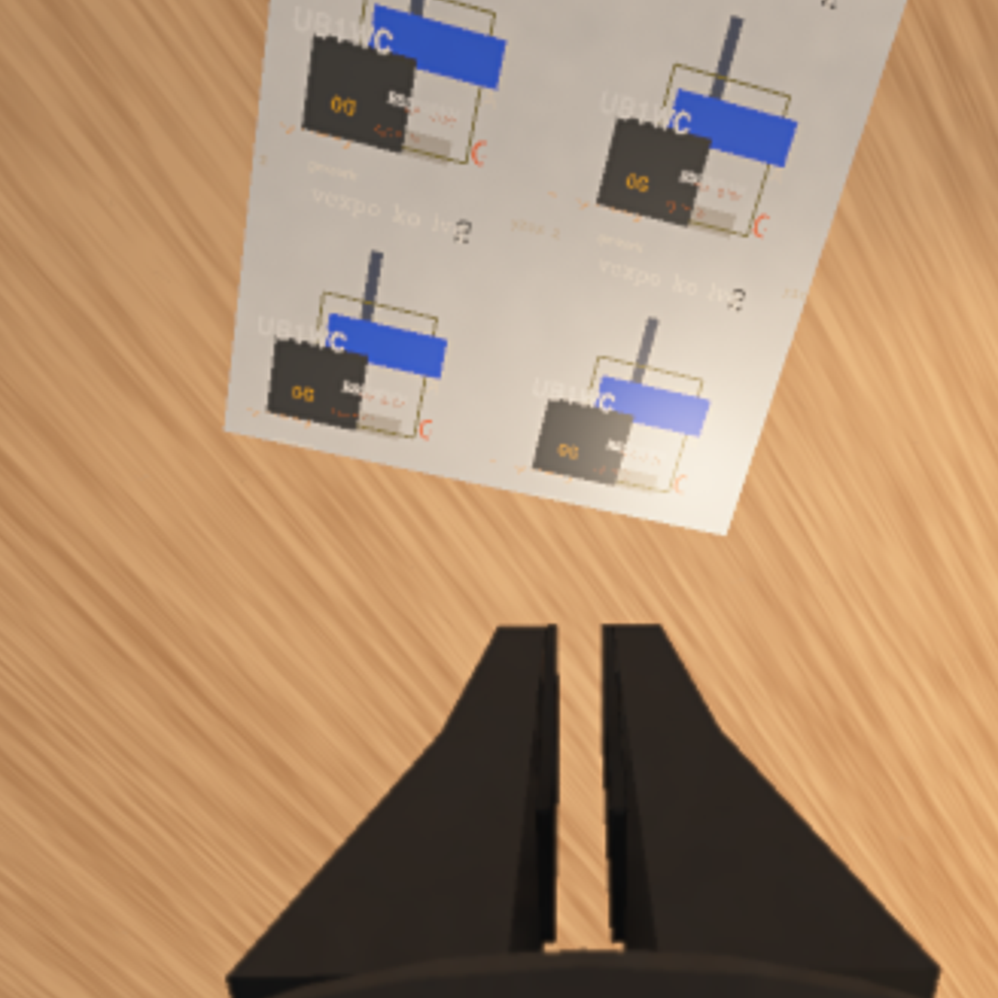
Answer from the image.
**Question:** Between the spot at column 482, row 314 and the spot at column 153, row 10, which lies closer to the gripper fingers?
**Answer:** spot at column 482, row 314

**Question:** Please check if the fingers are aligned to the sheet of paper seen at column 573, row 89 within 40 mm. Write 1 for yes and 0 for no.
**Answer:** 0

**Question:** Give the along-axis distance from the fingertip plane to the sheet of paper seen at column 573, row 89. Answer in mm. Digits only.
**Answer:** 240

